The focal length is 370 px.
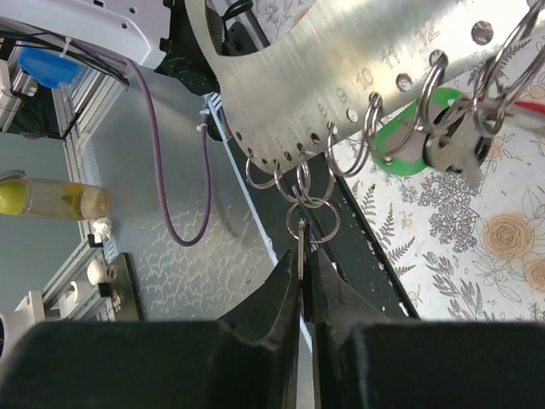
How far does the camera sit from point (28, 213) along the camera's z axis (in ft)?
2.218

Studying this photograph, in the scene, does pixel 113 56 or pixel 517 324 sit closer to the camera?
pixel 517 324

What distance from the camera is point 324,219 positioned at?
0.428m

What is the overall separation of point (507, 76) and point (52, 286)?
93.0 centimetres

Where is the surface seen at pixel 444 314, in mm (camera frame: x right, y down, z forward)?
(162, 104, 330)

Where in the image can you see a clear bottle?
(49,198)

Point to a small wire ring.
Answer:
[312,223]

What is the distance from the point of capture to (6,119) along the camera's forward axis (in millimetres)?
1254

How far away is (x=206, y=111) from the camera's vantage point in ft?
1.933

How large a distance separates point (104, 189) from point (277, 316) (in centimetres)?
78.3

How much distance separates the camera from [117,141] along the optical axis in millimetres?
773

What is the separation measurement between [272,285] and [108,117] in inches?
32.20

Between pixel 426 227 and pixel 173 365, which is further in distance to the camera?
pixel 426 227

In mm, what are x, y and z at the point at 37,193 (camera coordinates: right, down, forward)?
(-412, -19, 690)

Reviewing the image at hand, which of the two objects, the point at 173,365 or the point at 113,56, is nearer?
the point at 173,365

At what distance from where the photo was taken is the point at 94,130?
2.792 feet

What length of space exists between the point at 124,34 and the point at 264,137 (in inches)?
12.49

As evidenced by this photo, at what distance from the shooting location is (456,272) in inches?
12.91

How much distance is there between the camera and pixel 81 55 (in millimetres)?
718
